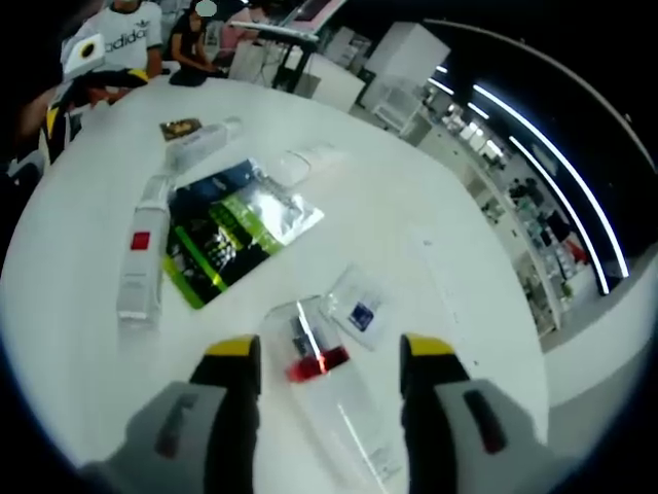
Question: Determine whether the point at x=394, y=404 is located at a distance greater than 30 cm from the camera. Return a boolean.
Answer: False

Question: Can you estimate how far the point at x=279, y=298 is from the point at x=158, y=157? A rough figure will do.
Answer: About 22 cm

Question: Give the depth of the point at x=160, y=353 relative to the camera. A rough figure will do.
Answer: About 10 cm

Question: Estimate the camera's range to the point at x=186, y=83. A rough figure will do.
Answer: About 30 cm

